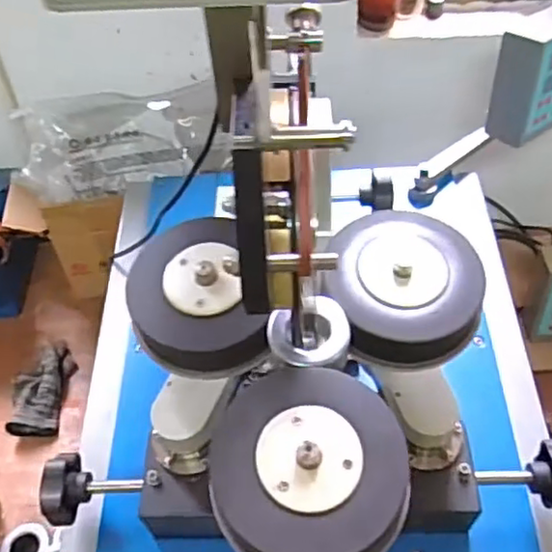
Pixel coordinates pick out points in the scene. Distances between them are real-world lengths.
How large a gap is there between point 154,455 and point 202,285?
0.616 feet

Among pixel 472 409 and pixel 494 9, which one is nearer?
pixel 472 409

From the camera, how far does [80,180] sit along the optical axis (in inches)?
38.05

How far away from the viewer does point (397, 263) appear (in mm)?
533

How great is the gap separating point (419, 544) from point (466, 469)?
9.4cm

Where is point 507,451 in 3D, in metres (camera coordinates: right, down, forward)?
(0.237, 0.179, 0.669)

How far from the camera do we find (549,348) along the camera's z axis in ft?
3.211

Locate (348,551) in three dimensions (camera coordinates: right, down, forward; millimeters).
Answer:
(46, 173, 413)

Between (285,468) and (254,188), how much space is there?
18.7 cm

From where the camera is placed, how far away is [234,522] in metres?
0.435

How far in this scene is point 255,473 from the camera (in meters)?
0.436

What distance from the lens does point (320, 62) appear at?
0.944m

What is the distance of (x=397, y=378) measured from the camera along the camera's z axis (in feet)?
1.882

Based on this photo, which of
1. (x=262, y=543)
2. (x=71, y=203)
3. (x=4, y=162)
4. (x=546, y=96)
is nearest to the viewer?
(x=262, y=543)

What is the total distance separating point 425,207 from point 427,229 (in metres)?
0.315

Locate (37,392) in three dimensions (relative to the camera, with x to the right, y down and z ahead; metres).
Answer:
(-0.348, 0.169, 0.947)

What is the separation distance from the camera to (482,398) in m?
0.708

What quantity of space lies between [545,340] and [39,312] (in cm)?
82.3

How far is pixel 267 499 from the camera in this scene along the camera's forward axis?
1.411 ft

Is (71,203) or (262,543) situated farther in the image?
(71,203)

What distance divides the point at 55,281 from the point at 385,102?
2.115 feet

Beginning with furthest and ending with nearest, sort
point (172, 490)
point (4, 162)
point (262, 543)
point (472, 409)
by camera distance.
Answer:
point (4, 162), point (472, 409), point (172, 490), point (262, 543)

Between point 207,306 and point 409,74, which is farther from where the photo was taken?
point 409,74
